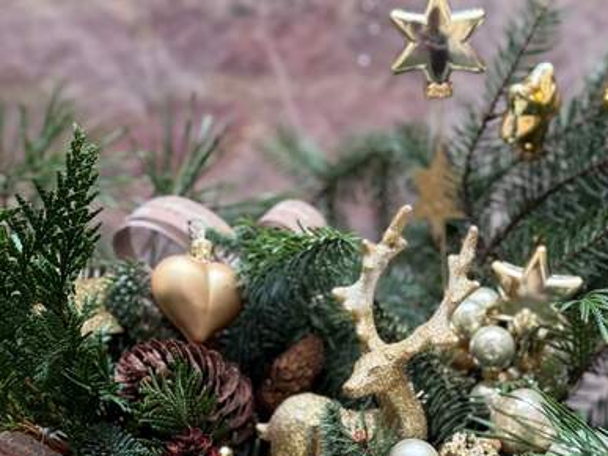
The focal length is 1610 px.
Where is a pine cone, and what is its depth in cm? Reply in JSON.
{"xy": [203, 364], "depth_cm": 68.5}
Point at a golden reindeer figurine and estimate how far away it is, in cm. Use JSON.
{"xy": [374, 357], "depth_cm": 67.2}
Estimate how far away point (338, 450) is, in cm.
66.6
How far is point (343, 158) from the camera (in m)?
0.977
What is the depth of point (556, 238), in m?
0.772
